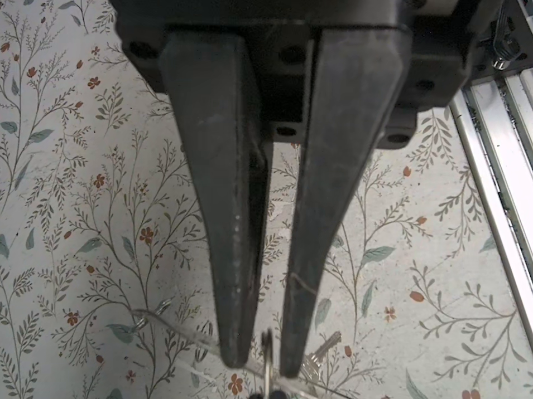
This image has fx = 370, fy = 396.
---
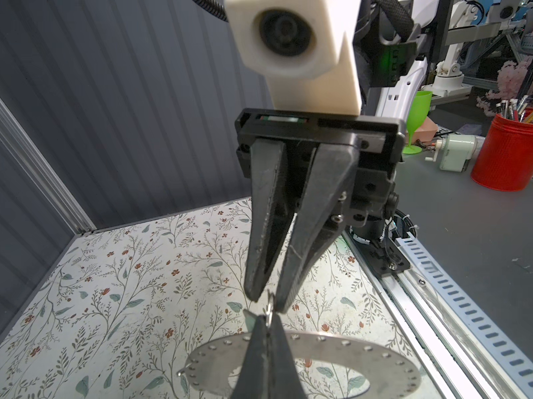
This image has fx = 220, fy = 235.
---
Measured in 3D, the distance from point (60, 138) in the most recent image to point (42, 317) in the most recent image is 15.8 in.
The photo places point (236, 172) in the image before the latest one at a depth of 3.6 in.
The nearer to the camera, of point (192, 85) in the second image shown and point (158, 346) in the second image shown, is point (158, 346) in the second image shown.
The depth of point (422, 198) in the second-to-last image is 13.2 in.
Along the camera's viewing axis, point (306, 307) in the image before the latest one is 3.7 in out.
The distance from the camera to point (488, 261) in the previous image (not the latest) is 12.1 in.
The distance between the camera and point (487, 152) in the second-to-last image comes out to 13.4 in.
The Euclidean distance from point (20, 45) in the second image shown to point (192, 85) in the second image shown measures 13.8 in.
